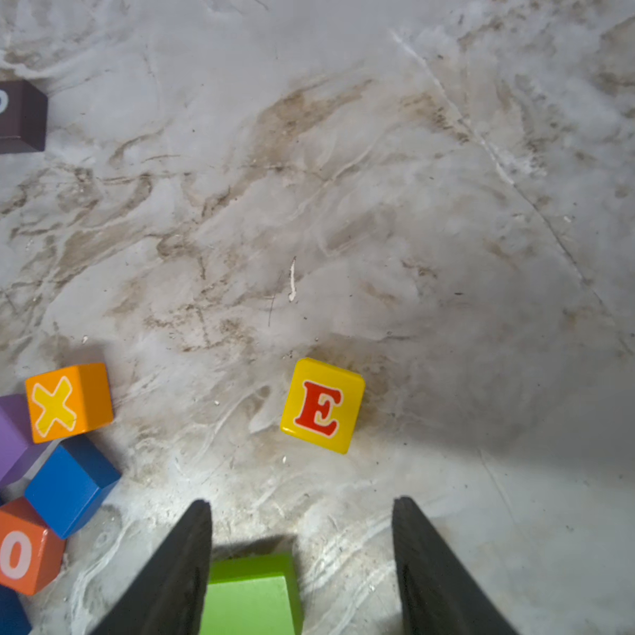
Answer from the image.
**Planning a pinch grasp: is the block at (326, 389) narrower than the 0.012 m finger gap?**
No.

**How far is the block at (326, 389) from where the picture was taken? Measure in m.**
0.141 m.

